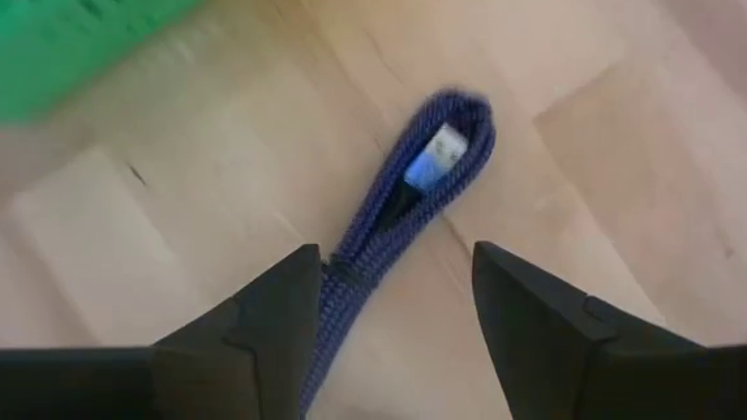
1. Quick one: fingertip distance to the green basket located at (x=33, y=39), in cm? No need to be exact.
11 cm
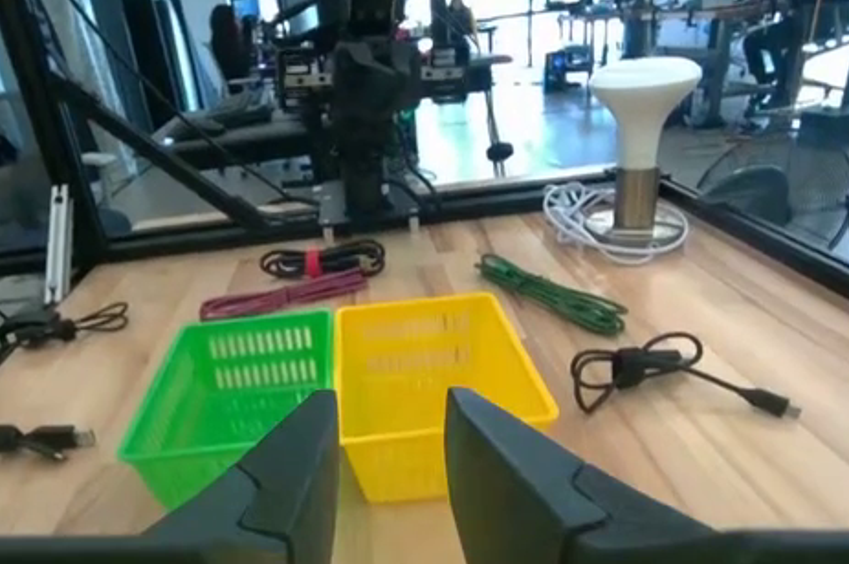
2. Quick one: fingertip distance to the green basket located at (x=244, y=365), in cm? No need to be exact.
34 cm
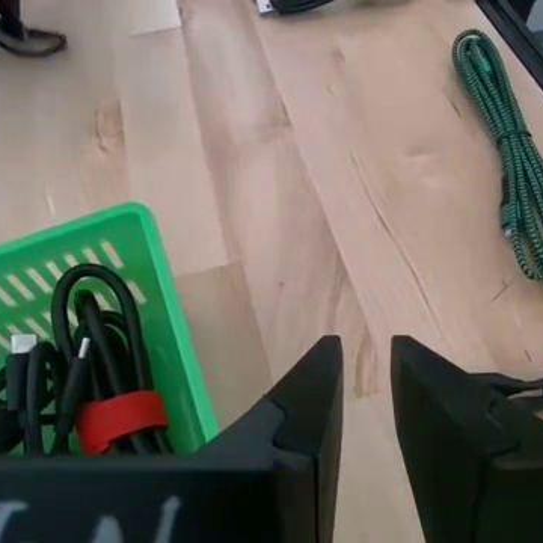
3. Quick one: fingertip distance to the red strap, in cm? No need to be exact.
10 cm
